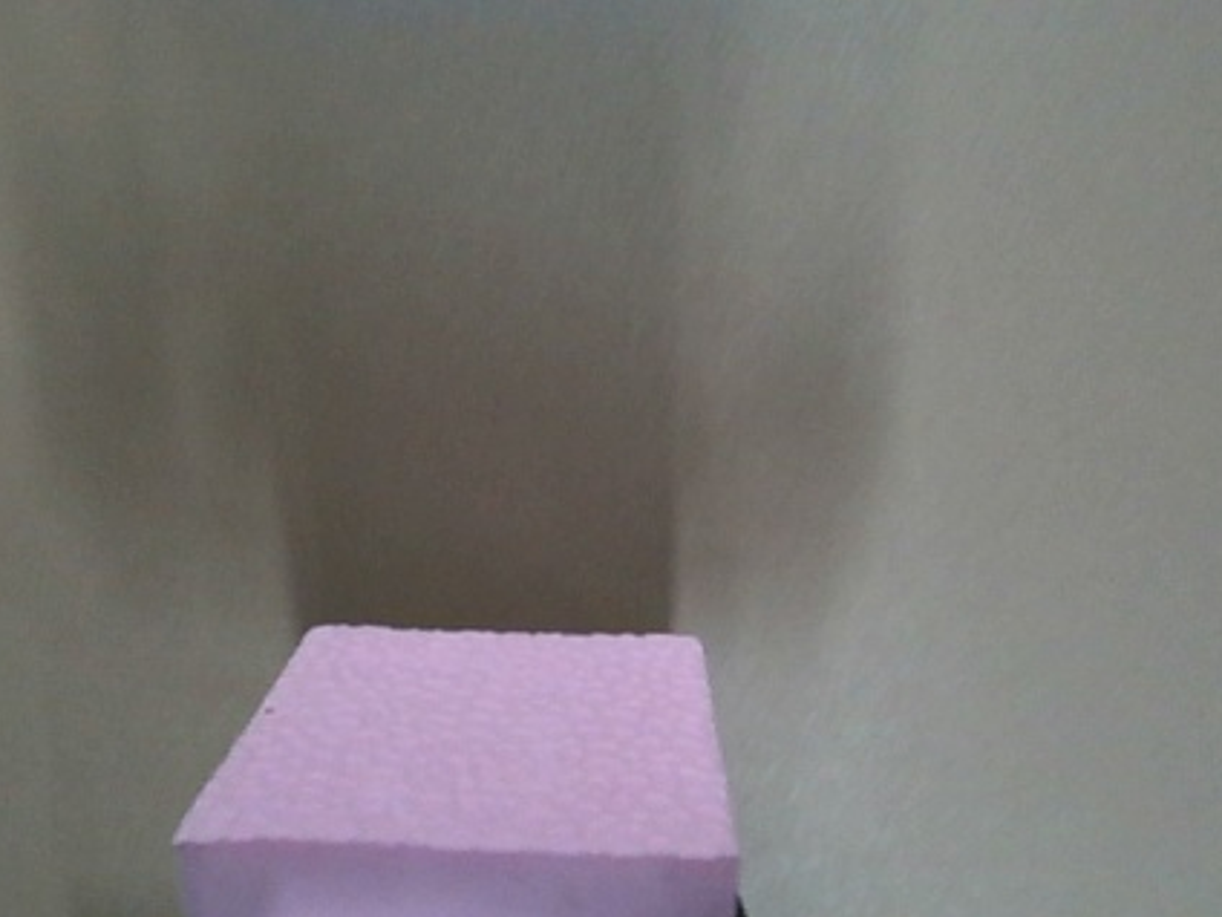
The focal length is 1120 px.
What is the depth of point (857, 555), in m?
0.192
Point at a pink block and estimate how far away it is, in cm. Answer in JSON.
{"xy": [462, 866], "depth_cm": 11.6}
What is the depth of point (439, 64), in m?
0.181
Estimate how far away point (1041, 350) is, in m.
0.182
